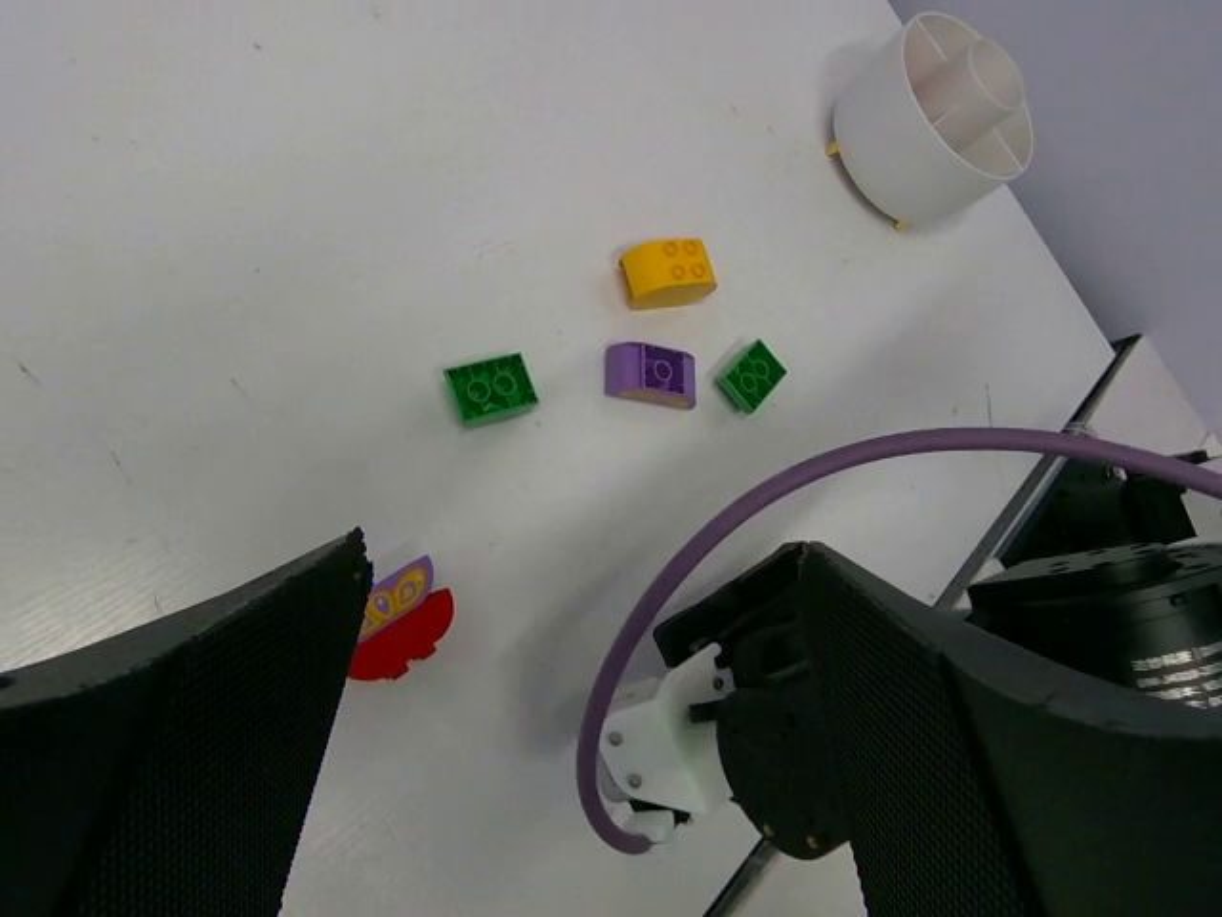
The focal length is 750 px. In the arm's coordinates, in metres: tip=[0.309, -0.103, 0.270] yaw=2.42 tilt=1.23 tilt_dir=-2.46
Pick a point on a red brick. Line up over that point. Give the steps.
Red brick: at (401, 631)
Going straight down, the gripper lands at: (383, 635)
Error right in the picture: about 0.009 m
Error up in the picture: about 0.002 m
Picture right, in the arm's axes = (cos(yaw), sin(yaw)) = (cos(2.42), sin(2.42)) = (-0.751, 0.661)
Picture up, in the arm's axes = (-sin(yaw), cos(yaw)) = (-0.661, -0.751)
Move = error right * picture right + error up * picture up = 0.009 * (-0.751, 0.661) + 0.002 * (-0.661, -0.751) = (-0.008, 0.004) m
New position = tip + move = (0.309, -0.103) + (-0.008, 0.004) = (0.301, -0.099) m
Length of the move = sqrt((-0.008)^2 + 0.004^2) = 0.009 m
Lined up before moving (within 0.02 m)? 0.009 < 0.02, so yes
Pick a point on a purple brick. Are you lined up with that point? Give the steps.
Purple brick: at (650, 369)
Going straight down, the gripper lands at: (383, 635)
Error right in the picture: about 0.148 m
Error up in the picture: about 0.171 m
Picture right, in the arm's axes = (cos(yaw), sin(yaw)) = (cos(2.42), sin(2.42)) = (-0.751, 0.661)
Picture up, in the arm's axes = (-sin(yaw), cos(yaw)) = (-0.661, -0.751)
Move = error right * picture right + error up * picture up = 0.148 * (-0.751, 0.661) + 0.171 * (-0.661, -0.751) = (-0.224, -0.031) m
New position = tip + move = (0.309, -0.103) + (-0.224, -0.031) = (0.085, -0.134) m
Length of the move = sqrt((-0.224)^2 + (-0.031)^2) = 0.226 m
Lined up (within 0.02 m)? 0.226 >= 0.02, so no
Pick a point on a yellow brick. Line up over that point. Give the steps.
Yellow brick: at (669, 272)
Going straight down, the gripper lands at: (383, 635)
Error right in the picture: about 0.151 m
Error up in the picture: about 0.231 m
Picture right, in the arm's axes = (cos(yaw), sin(yaw)) = (cos(2.42), sin(2.42)) = (-0.751, 0.661)
Picture up, in the arm's axes = (-sin(yaw), cos(yaw)) = (-0.661, -0.751)
Move = error right * picture right + error up * picture up = 0.151 * (-0.751, 0.661) + 0.231 * (-0.661, -0.751) = (-0.266, -0.074) m
New position = tip + move = (0.309, -0.103) + (-0.266, -0.074) = (0.043, -0.177) m
Length of the move = sqrt((-0.266)^2 + (-0.074)^2) = 0.276 m
Lined up before moving (within 0.02 m)? 0.276 >= 0.02, so no
